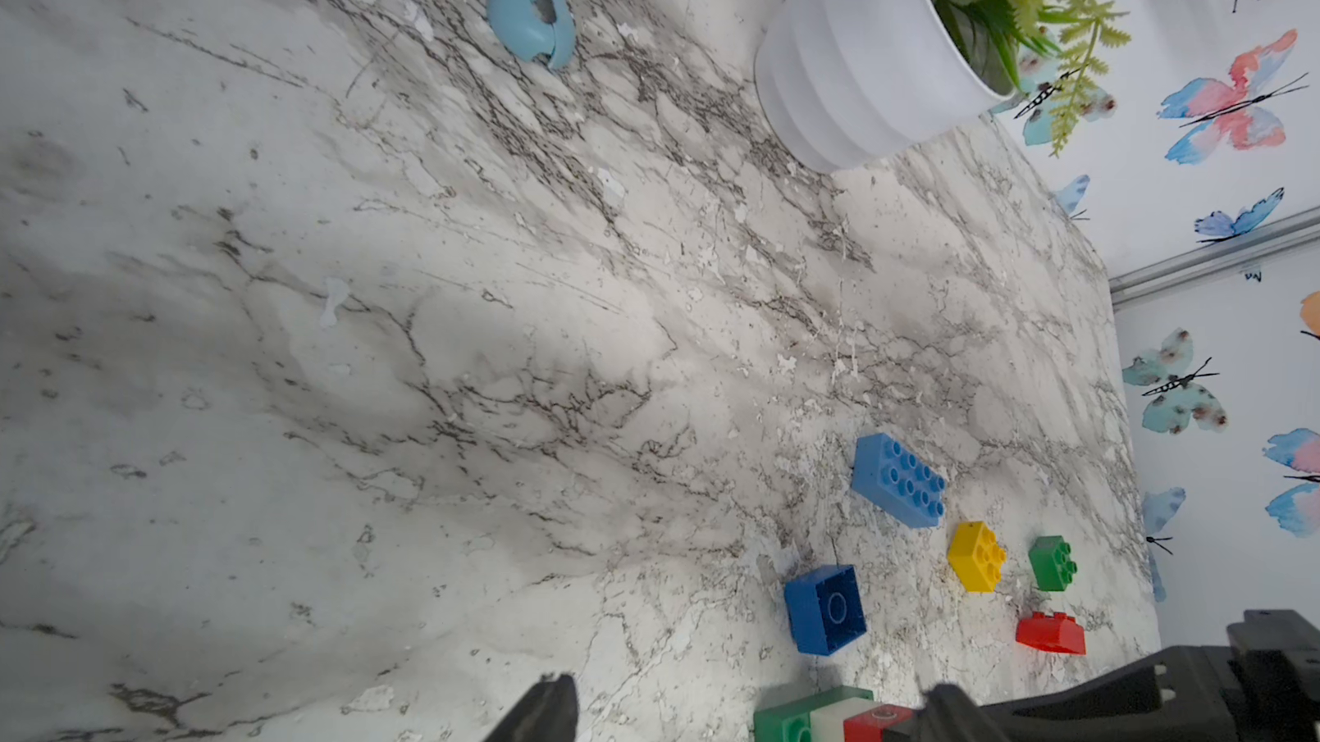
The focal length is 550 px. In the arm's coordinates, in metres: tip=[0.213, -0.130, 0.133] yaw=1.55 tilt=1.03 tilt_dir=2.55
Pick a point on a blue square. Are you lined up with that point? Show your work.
Blue square: at (824, 595)
Going straight down, the gripper lands at: (488, 653)
Offset right in the picture ≈ 0.149 m
Offset up in the picture ≈ 0.016 m
Picture right, in the arm's axes = (cos(yaw), sin(yaw)) = (cos(1.55), sin(1.55)) = (0.021, 1.000)
Picture up, in the arm's axes = (-sin(yaw), cos(yaw)) = (-1.000, 0.021)
Move = offset right · picture right + offset up · picture up = 0.149 · (0.021, 1.000) + 0.016 · (-1.000, 0.021) = (-0.013, 0.149) m
Target = tip + move = (0.213, -0.130) + (-0.013, 0.149) = (0.200, 0.019) m
Distance to move = √((-0.013)² + 0.149²) = 0.150 m
Lined up (within 0.02 m)? 0.150 ≥ 0.02, so no
